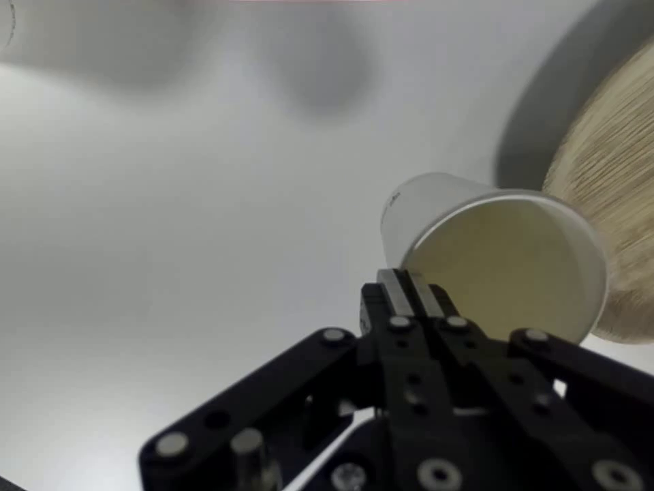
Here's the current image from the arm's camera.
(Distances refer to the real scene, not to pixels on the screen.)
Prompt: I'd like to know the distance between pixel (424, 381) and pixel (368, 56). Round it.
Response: 21 cm

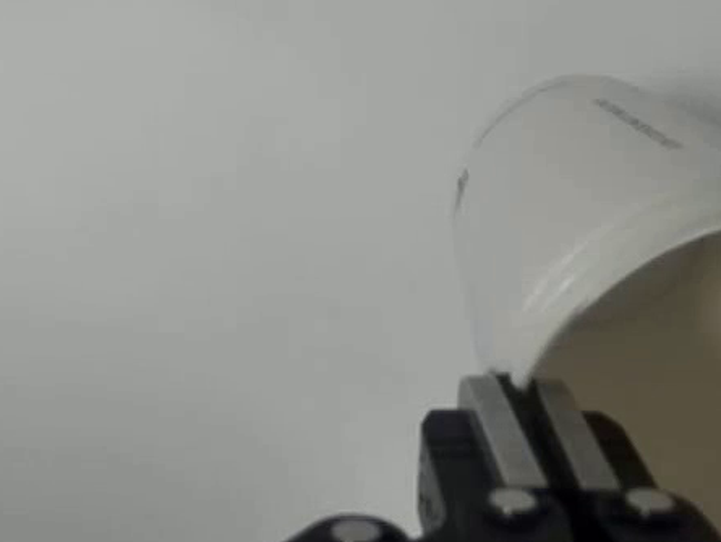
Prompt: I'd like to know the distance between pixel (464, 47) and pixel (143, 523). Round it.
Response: 18 cm

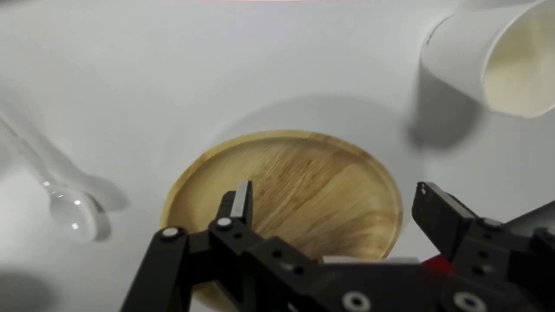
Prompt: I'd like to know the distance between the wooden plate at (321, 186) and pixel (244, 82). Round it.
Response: 14 cm

